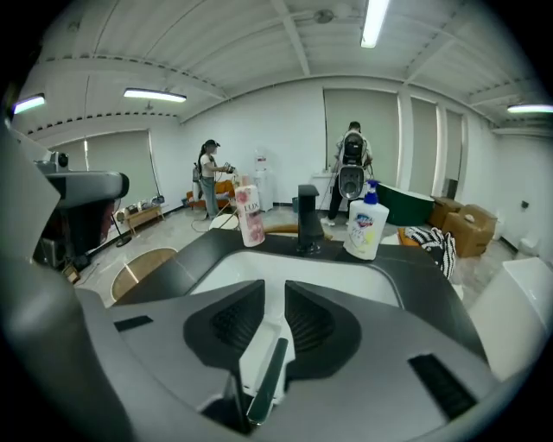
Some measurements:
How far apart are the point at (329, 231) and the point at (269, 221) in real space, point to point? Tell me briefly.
Just about 3.4 ft.
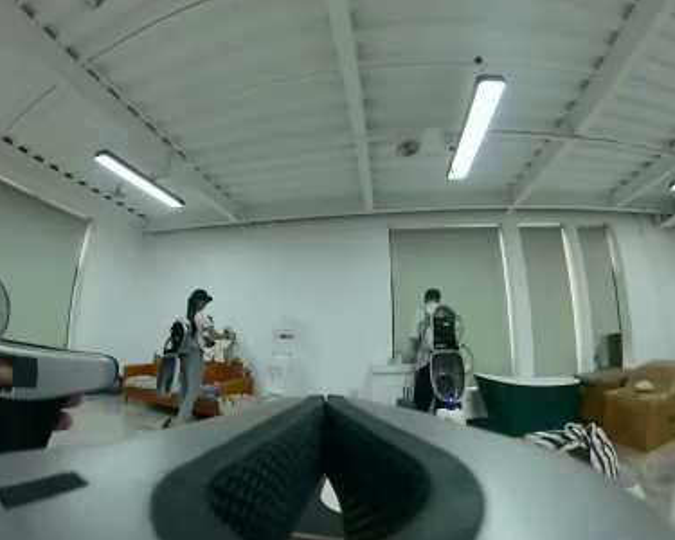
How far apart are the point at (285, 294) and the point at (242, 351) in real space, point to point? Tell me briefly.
Just about 3.1 ft.
